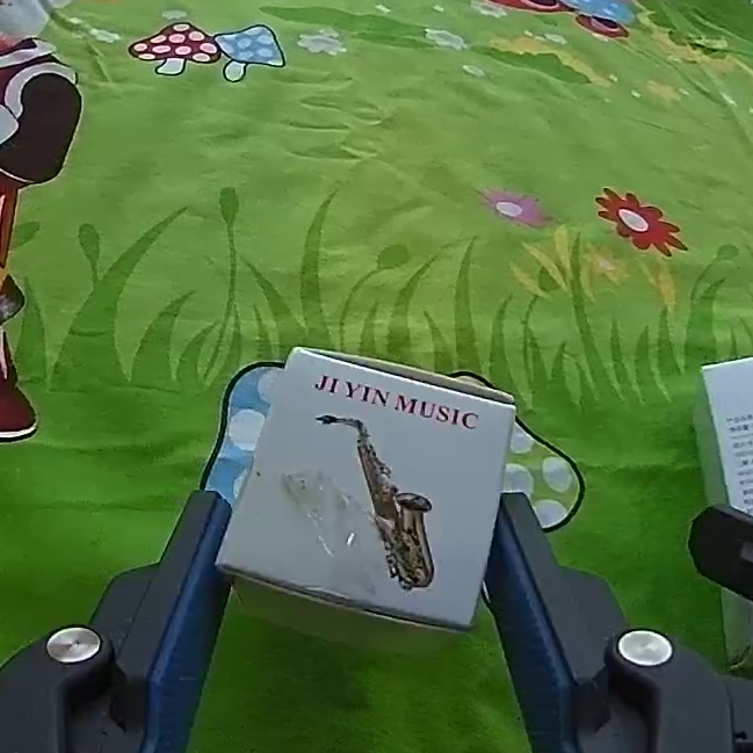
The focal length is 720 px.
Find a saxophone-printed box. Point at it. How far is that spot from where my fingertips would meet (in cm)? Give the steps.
Where the fingertips would meet: at (353, 508), depth: about 13.1 cm
Saxophone-printed box: at (369, 496), depth: about 10.8 cm
Forward = object depth - fingertip depth = 10.8 - 13.1 = -2.3 cm
Right of the fingertips: about 0.3 cm
Down from the fingertips: about -0.8 cm
Total distance = sqrt(forward^2 + right^2 + down^2) = sqrt((-2.3)^2 + 0.3^2 + (-0.8)^2) = 2.5 cm
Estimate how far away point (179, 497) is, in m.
0.166
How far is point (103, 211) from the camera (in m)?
0.214
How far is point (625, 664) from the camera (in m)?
0.073
